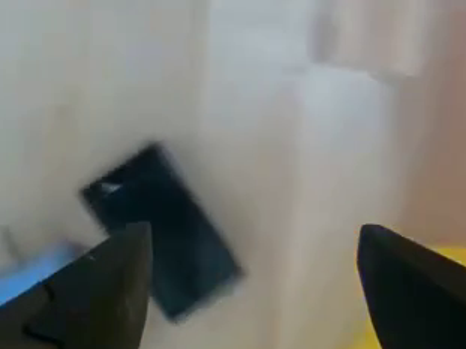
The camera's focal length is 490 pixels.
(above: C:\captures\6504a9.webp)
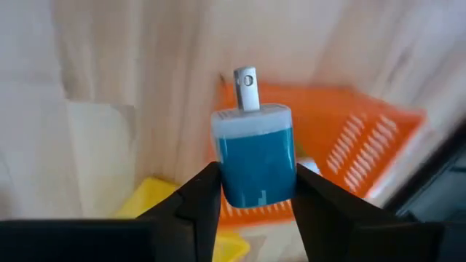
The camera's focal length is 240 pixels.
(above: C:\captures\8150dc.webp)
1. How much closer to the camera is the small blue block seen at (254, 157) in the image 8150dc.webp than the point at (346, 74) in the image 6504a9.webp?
111 mm.
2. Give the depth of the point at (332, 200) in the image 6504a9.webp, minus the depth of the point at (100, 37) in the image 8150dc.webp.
61 mm.
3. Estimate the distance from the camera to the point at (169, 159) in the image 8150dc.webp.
208 mm.
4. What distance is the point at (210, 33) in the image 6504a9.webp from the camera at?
185 mm.
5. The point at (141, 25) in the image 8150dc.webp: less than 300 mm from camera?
Yes.
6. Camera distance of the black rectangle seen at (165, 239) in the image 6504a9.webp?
176 mm.
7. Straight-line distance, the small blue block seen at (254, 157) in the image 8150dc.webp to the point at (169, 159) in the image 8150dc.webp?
140 mm.
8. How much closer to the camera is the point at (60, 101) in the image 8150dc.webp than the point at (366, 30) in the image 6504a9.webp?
37 mm.
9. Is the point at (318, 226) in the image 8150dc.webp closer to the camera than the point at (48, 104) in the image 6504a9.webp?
Yes.
